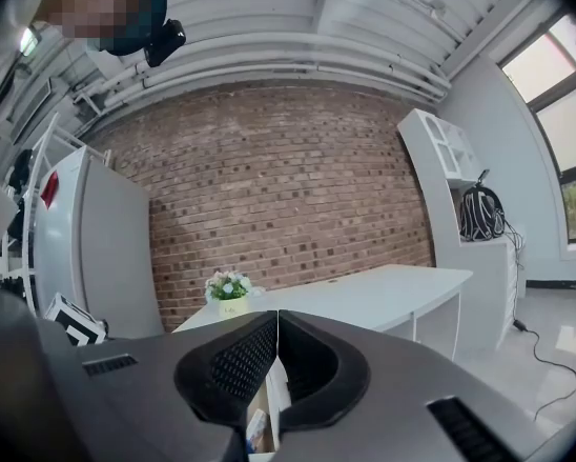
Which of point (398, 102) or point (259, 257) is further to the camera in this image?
point (398, 102)

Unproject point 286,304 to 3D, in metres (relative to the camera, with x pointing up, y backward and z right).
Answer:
(-0.323, -0.661, -0.006)

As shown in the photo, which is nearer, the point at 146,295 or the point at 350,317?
the point at 350,317

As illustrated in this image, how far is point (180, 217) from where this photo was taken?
2.952ft

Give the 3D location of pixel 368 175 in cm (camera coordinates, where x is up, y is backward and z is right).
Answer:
(42.4, -110.6, 61.5)

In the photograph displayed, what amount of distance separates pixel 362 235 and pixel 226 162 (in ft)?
3.433

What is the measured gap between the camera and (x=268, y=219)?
0.974m

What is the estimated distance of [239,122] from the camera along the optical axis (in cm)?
102.0

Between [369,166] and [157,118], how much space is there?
1817 millimetres

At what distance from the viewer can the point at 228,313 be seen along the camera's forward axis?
550 millimetres

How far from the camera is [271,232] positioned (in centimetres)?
96.8

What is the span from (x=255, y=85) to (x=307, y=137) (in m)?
0.711

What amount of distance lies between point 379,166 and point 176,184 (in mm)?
1526

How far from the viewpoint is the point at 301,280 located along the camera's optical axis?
3.141 ft

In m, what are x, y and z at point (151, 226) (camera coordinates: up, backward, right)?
(0.027, -0.864, -0.908)

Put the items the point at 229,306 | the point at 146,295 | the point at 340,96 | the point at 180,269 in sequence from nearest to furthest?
the point at 229,306 < the point at 146,295 < the point at 180,269 < the point at 340,96

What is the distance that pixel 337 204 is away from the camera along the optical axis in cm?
104.3

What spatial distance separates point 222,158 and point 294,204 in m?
0.588

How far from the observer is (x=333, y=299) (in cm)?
62.9

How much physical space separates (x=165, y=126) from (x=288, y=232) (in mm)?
1300

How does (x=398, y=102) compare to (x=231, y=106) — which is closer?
(x=231, y=106)

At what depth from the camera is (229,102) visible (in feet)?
3.382

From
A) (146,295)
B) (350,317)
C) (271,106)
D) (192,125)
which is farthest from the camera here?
(271,106)
